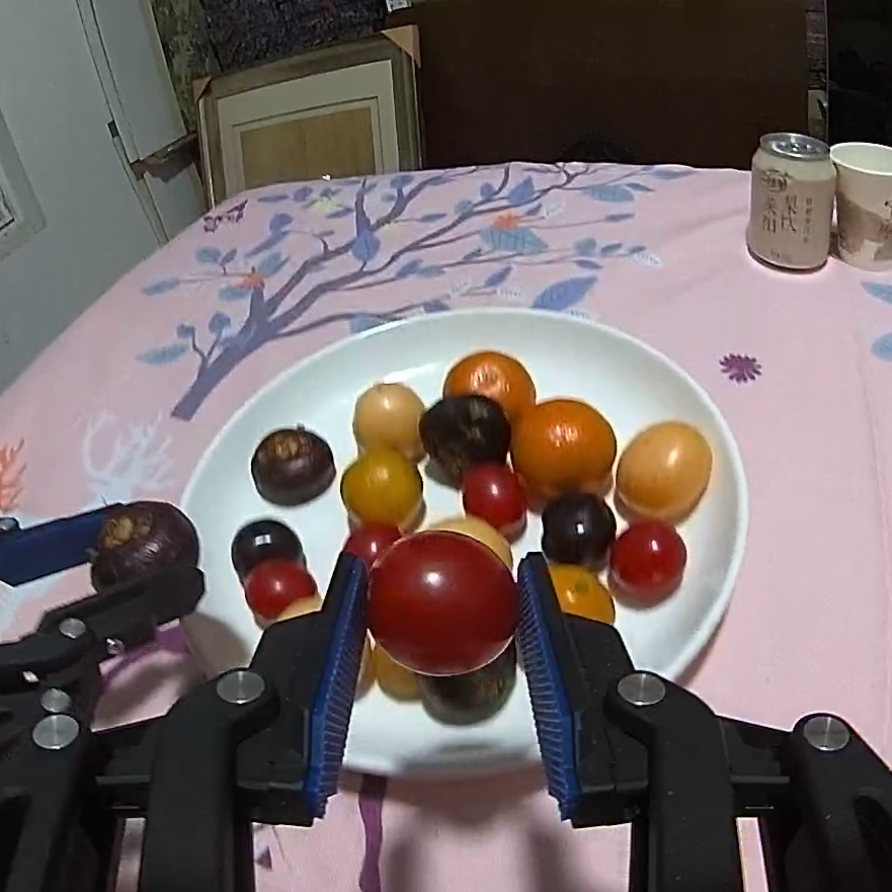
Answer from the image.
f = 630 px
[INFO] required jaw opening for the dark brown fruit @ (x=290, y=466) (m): 0.042
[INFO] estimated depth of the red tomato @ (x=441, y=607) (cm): 10.8
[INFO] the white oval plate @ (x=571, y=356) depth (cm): 33.4
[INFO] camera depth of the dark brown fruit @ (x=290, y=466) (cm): 30.0
